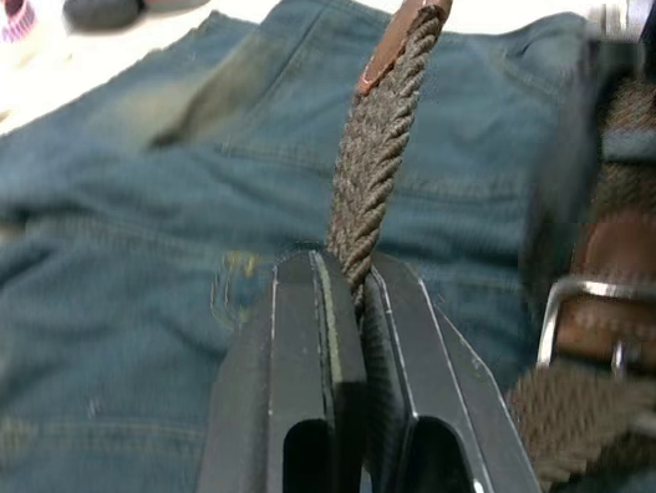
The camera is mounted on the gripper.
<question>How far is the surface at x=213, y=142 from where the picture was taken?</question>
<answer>~316 millimeters</answer>
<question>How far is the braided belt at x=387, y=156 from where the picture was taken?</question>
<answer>~85 millimeters</answer>
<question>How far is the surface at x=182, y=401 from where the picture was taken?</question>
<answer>~194 millimeters</answer>
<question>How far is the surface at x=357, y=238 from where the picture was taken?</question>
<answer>~82 millimeters</answer>
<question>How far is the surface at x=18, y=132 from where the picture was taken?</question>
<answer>~409 millimeters</answer>
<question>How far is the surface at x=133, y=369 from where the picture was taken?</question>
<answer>~210 millimeters</answer>
